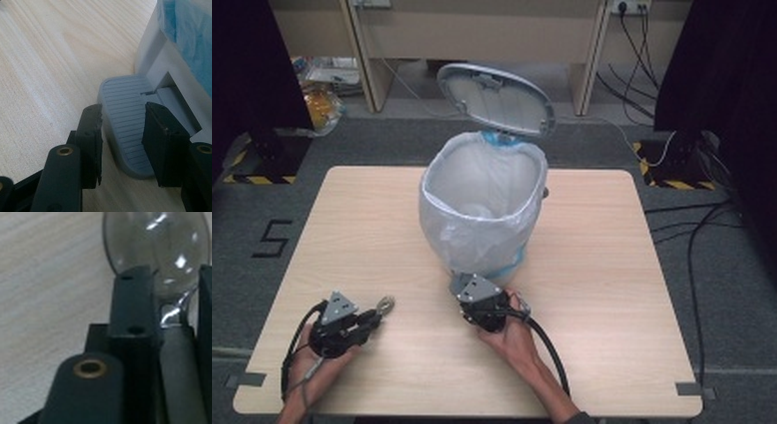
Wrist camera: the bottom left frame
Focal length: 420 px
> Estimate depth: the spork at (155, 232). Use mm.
Somewhere near 118 millimeters.
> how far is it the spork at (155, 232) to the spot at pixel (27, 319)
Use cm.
Estimated: 4 centimeters.
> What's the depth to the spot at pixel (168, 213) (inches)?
The camera is 5 inches from the spot at pixel (168, 213).
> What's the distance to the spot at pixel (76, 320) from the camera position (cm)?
It's 12 centimeters away.
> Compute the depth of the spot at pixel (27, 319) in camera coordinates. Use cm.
Close to 12 centimeters.
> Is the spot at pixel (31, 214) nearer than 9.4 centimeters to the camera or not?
no
